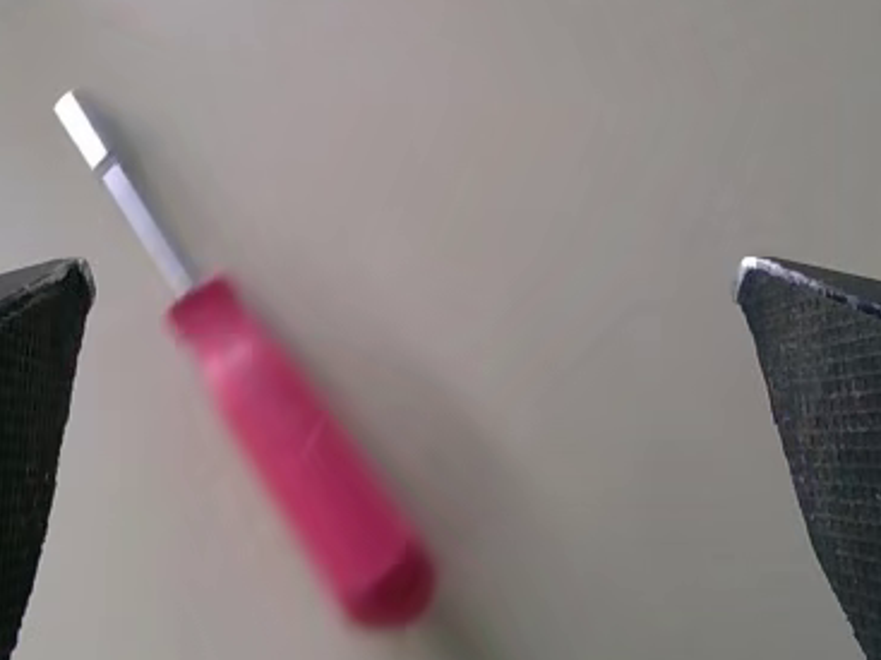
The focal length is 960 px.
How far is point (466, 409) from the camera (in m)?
0.20
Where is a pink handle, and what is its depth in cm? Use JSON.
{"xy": [358, 536], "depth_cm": 17.2}
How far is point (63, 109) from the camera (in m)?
0.28
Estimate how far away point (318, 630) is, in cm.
17.7
